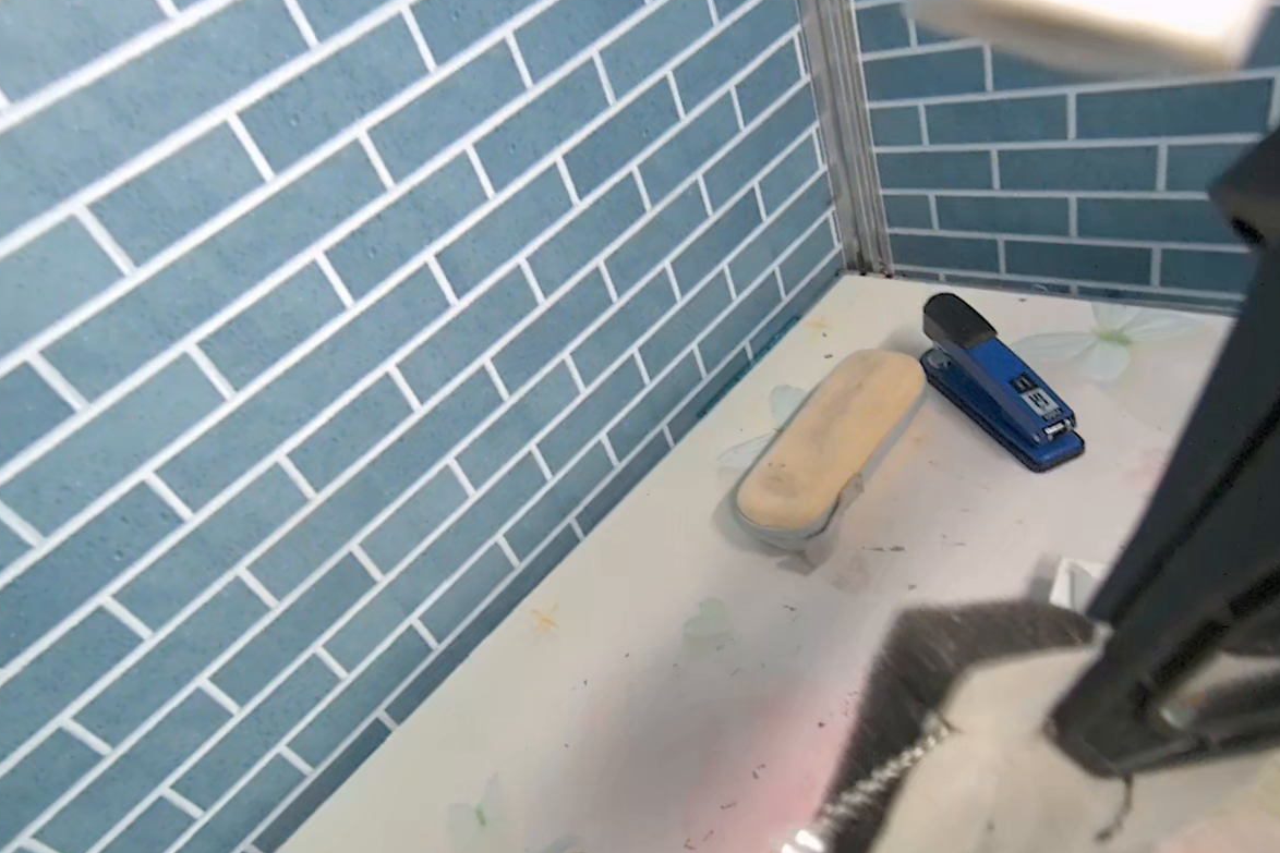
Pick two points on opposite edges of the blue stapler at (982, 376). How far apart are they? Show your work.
Actual span ≈ 14.8 cm
Edge pixels: (923, 317), (1067, 460)
Apparent span = √((1067 − 923)² + (460 − 317)²) = 203 px
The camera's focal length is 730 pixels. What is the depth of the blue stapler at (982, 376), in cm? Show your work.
Depth = focal length × actual span ÷ apparent span = 730 × 14.8 ÷ 203 = 53.2 cm
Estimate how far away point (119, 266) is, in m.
0.407
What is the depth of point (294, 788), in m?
0.555
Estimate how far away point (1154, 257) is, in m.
0.592
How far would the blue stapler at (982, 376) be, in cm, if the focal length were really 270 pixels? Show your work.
Depth = focal length × actual span ÷ apparent span = 270 × 14.8 ÷ 203 = 19.7 cm
